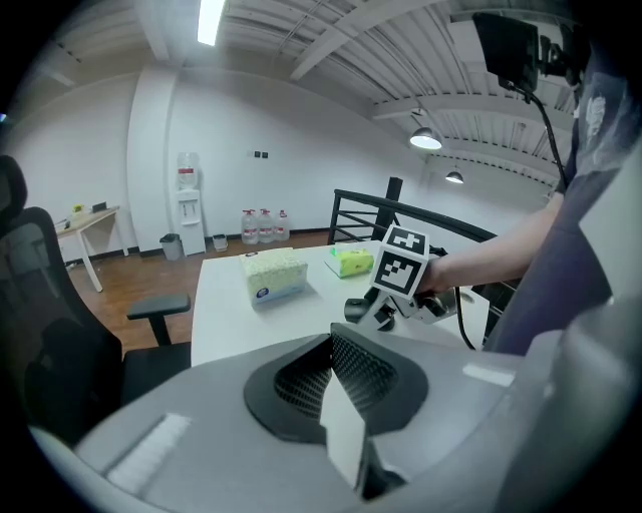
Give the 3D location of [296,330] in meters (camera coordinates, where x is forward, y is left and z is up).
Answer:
(0.258, 0.050, -0.137)

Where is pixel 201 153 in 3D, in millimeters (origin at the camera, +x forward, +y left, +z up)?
(1462, 1633, 1358)

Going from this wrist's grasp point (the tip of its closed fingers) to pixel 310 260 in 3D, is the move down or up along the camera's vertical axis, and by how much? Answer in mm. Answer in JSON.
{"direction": "up", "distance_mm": 38}

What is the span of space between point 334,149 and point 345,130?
1.497 ft

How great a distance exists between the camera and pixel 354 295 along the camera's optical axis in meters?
0.373

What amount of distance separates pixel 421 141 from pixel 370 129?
1.208m

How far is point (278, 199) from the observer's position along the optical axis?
2268 mm

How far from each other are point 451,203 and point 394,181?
7.836ft

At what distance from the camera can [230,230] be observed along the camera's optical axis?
2088mm

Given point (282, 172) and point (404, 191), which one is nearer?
point (282, 172)

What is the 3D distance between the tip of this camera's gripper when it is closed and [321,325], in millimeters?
187

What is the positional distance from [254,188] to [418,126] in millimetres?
3813

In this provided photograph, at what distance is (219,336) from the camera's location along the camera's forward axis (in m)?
0.212

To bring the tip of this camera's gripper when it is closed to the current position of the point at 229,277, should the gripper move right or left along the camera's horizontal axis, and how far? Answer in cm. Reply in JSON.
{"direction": "left", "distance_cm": 25.5}

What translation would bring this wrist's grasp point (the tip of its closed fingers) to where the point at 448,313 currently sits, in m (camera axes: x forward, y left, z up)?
(0.081, -0.190, -0.039)

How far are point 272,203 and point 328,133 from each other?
61.06 inches

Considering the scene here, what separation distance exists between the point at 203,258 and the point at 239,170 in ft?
4.265

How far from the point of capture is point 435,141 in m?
1.568

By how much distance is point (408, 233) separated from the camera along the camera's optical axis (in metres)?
0.206

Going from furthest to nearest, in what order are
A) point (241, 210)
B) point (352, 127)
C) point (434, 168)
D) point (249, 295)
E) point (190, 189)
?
point (434, 168), point (352, 127), point (241, 210), point (190, 189), point (249, 295)

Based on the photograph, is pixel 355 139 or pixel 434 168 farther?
pixel 434 168

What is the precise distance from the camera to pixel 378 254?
7.71 inches

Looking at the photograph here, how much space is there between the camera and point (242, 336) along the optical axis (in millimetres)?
224

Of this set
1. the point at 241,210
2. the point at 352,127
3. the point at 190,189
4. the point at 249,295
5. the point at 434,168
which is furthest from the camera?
the point at 434,168

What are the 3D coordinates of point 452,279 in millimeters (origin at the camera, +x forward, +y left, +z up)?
(187, -196, -36)

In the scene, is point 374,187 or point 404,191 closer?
point 374,187

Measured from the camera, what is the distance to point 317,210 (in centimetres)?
267.6
